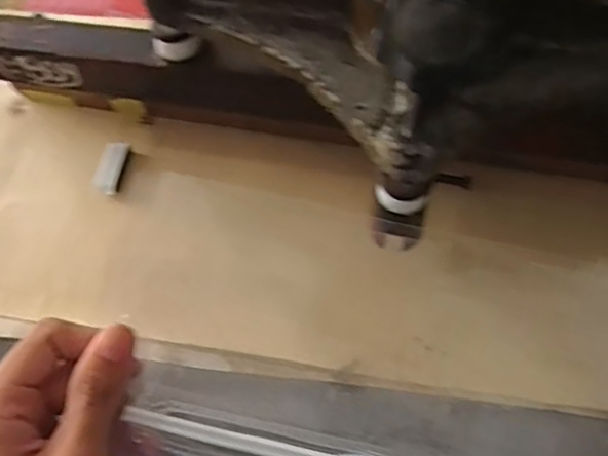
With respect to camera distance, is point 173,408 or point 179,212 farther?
point 179,212

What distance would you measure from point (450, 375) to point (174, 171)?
18.7cm

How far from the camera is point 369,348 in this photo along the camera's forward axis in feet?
1.02

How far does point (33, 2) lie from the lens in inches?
17.16

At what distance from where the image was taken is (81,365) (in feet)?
0.83

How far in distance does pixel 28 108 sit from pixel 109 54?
92 mm

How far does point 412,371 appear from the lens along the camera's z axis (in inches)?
11.95

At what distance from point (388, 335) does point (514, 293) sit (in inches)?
2.66

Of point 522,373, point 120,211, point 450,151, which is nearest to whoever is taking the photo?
point 450,151

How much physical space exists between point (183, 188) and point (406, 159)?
0.533 ft

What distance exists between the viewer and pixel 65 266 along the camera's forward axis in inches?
13.34

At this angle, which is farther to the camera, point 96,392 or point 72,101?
point 72,101

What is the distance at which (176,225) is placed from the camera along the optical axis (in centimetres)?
34.8

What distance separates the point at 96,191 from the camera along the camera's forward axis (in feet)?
1.15

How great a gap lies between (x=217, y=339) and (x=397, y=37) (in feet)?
0.62

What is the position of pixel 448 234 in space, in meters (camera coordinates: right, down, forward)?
(0.076, 0.004, 0.332)

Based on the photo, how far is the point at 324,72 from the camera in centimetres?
26.4

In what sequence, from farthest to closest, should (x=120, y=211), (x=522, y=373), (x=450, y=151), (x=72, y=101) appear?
(x=72, y=101) > (x=120, y=211) > (x=522, y=373) > (x=450, y=151)

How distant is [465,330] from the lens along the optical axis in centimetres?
31.0

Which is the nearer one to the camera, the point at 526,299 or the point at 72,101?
the point at 526,299

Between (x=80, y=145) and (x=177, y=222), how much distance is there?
0.08 m

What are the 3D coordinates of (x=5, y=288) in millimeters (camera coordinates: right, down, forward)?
(-159, 32, 335)

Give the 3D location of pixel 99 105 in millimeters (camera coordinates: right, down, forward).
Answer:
(-125, -75, 384)
